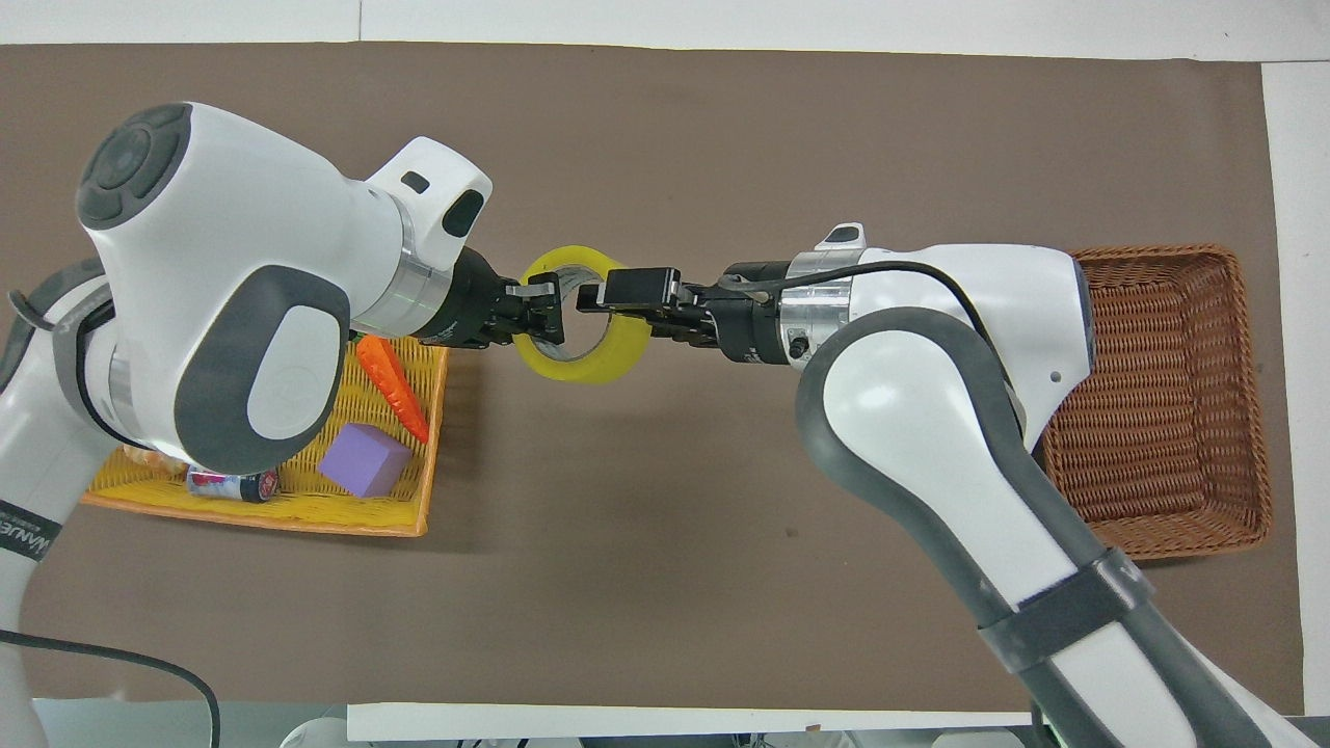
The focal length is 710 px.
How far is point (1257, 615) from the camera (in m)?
0.832
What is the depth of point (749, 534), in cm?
83.8
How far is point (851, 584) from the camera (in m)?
0.837
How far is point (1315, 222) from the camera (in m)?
0.874
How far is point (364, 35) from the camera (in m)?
0.886
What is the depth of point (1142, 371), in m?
0.841
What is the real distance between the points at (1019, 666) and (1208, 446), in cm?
72.1
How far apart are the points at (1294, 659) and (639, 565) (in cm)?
76.3
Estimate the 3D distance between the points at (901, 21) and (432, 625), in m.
0.929
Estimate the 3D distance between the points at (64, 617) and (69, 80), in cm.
65.0
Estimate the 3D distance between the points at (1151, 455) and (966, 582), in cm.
68.5
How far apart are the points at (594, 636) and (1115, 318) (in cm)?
71.8
